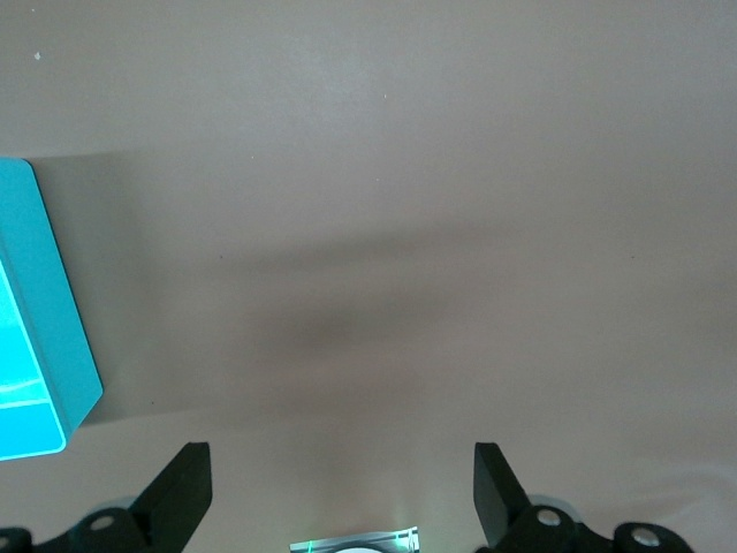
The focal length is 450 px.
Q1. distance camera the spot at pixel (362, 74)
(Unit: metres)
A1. 0.489 m.

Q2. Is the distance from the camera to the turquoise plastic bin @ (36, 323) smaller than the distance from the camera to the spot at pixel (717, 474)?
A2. Yes.

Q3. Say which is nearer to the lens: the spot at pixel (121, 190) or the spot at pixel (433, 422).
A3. The spot at pixel (121, 190).

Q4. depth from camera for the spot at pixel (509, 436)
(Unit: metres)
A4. 0.646 m.

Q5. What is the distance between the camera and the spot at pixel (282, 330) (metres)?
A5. 0.573 m.

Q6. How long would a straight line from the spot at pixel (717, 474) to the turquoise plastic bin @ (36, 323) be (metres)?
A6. 0.959 m.

